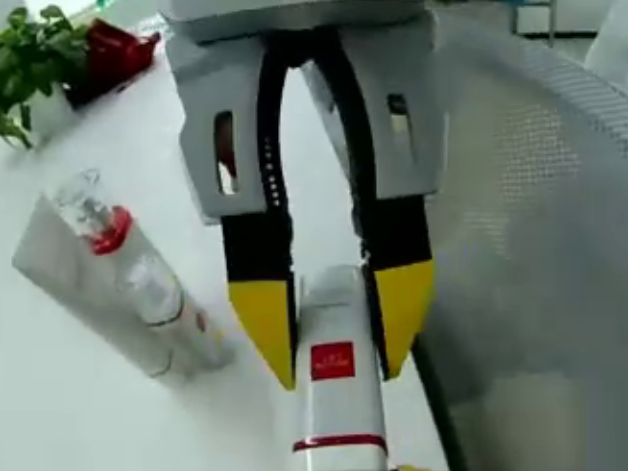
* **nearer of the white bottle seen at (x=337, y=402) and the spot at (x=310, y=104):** white bottle seen at (x=337, y=402)
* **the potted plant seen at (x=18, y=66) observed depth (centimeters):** 66.7
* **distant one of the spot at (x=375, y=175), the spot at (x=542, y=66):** spot at (x=542, y=66)
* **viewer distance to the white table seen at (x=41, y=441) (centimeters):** 29.9
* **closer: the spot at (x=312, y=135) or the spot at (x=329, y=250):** spot at (x=329, y=250)
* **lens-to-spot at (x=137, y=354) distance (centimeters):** 26.4
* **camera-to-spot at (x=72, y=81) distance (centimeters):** 84.7
